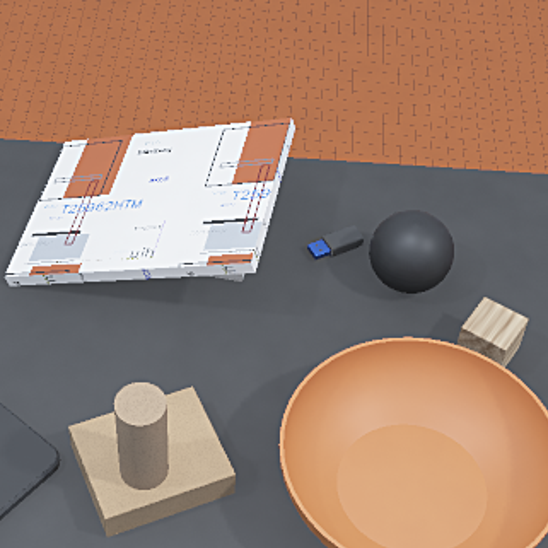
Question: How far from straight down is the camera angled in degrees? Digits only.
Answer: 41

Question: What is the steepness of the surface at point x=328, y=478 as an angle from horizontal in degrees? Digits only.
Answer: 28

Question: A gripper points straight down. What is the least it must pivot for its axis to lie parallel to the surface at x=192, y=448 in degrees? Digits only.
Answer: 90

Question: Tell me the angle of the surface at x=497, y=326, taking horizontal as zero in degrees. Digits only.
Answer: 0

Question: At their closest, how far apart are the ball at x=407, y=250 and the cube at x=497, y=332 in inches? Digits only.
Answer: 1.2

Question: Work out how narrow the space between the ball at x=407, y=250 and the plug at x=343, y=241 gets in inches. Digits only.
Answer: 0.7

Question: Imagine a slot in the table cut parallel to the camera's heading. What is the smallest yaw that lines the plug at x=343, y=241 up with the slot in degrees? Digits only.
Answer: 58

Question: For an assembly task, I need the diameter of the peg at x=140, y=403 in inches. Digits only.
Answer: 1.1

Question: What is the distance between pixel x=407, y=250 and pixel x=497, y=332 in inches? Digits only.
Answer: 3.1

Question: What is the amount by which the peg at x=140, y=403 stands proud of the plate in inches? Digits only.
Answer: 2.7

